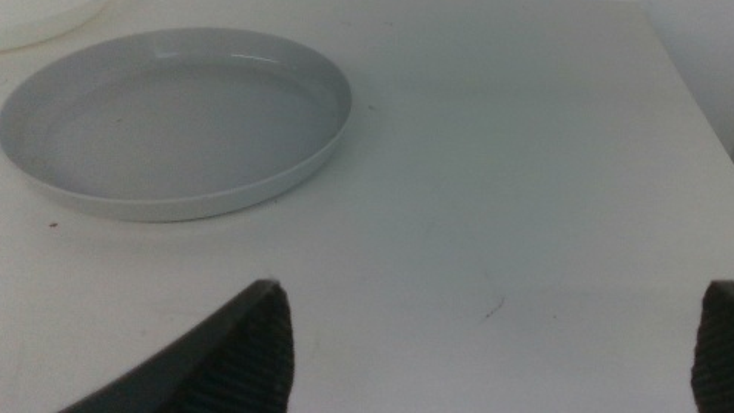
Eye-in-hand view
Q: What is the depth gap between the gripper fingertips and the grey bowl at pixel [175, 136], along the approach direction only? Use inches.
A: approximately 10.4 in
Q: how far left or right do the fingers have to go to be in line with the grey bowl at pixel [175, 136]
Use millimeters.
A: 174 mm left
